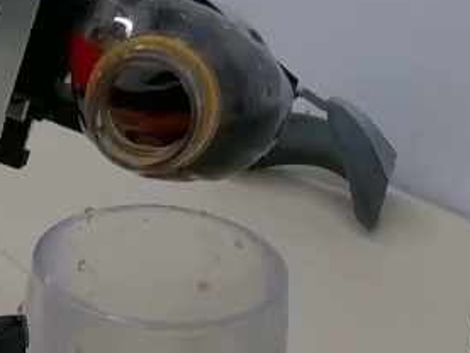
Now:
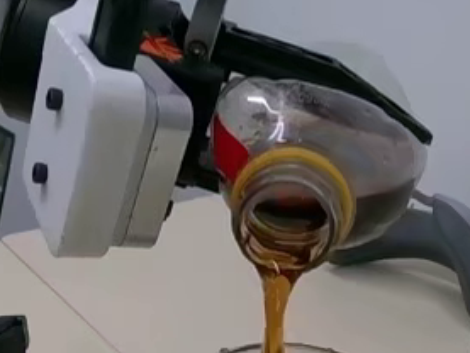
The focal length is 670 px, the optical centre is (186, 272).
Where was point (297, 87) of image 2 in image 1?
moved
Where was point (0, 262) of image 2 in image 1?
out of view
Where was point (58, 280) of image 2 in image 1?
out of view
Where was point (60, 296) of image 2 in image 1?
out of view
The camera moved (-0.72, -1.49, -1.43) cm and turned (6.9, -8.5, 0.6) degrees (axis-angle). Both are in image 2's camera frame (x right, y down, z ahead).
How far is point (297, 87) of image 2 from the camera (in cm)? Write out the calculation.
In image 1: it moved, so can't triangulate
Estimated depth: about 18.8 cm
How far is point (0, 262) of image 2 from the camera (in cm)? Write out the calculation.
In image 1: out of view, so can't triangulate
Estimated depth: about 64.0 cm
